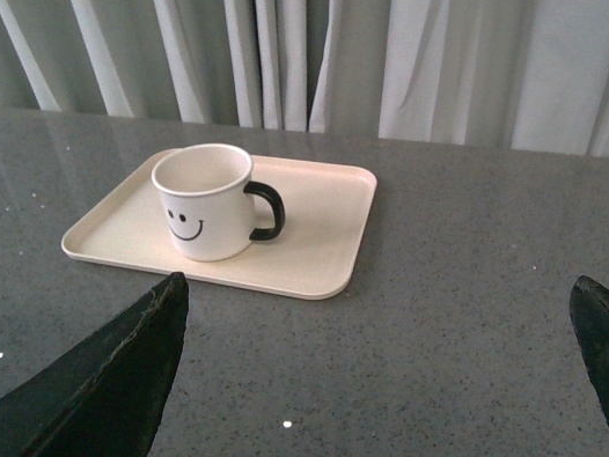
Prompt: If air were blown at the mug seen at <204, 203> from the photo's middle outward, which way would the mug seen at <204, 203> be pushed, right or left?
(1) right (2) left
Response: 2

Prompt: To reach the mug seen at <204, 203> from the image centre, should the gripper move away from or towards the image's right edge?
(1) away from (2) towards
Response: 1

